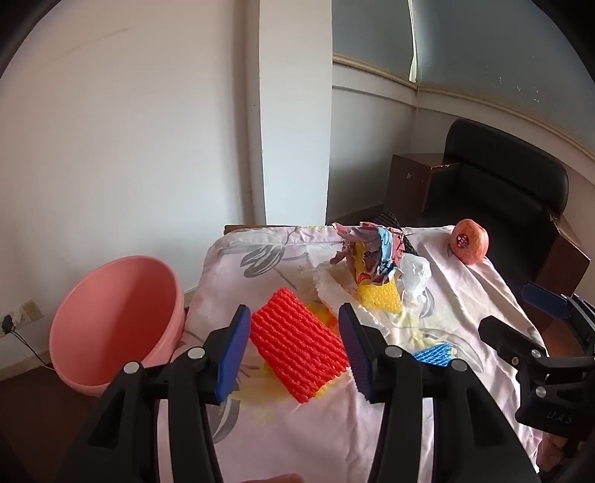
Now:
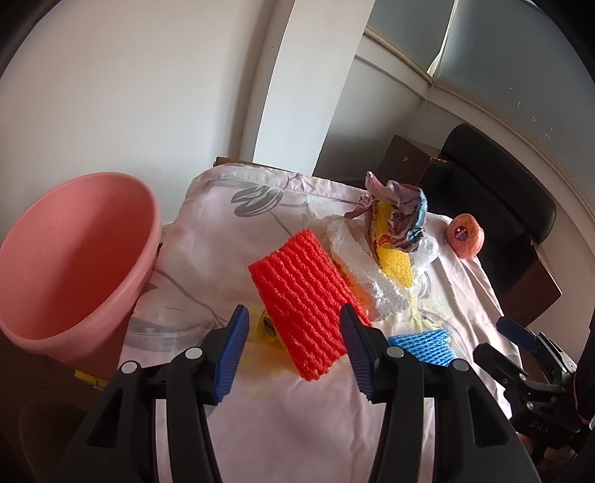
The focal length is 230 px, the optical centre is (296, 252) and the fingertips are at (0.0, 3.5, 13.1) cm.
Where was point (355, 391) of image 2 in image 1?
[351, 411]
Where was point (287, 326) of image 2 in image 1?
[274, 362]
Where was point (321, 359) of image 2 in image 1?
[307, 386]
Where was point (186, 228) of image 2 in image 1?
[204, 296]
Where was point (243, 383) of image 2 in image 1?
[254, 409]
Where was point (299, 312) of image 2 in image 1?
[281, 351]
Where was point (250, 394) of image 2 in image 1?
[260, 417]
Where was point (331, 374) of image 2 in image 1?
[327, 398]
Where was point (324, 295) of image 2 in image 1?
[301, 337]
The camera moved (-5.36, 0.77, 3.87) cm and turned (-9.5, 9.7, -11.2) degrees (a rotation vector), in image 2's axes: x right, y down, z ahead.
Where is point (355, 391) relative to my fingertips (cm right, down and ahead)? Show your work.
Same point in image 1: (351, 411)
Lens distortion: noticeable, but triangulation still works here
With the camera's turn undone = (351, 411) rotated by (9.5, -9.7, 11.2) degrees = (283, 361)
Parallax in x = 283 − 355 = -72 px
Pixels from centre = 283 − 296 = -13 px
Depth = (focal length × move right − pixels from centre × move ahead) / parallax = (230 × (-5.36) − (-13) × 3.87) / (-72) = (-1232.8 − (-50.31)) / (-72) = -1182.49 / (-72) = 16.4 cm
Right of the camera ≈ 5.0 cm
Down from the camera ≈ 11.8 cm
Offset = (right, down, depth) − fingertips = (5.0, 11.8, 16.4) − (0.0, 3.5, 13.1) = (5.0, 8.3, 3.3) cm
Would closing now pinch that exact spot? no
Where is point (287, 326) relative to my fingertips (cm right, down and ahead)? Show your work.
Same point in image 1: (274, 362)
Lens distortion: small
With the camera's turn undone = (274, 362) rotated by (9.5, -9.7, 11.2) degrees = (219, 312)
Parallax in x = 219 − 287 = -68 px
Pixels from centre = 219 − 296 = -77 px
Depth = (focal length × move right − pixels from centre × move ahead) / parallax = (230 × (-5.36) − (-77) × 3.87) / (-68) = (-1232.8 − (-297.99)) / (-68) = -934.81 / (-68) = 13.7 cm
Right of the camera ≈ -0.6 cm
Down from the camera ≈ 4.6 cm
Offset = (right, down, depth) − fingertips = (-0.6, 4.6, 13.7) − (0.0, 3.5, 13.1) = (-0.6, 1.1, 0.6) cm
Would closing now pinch that exact spot? maybe
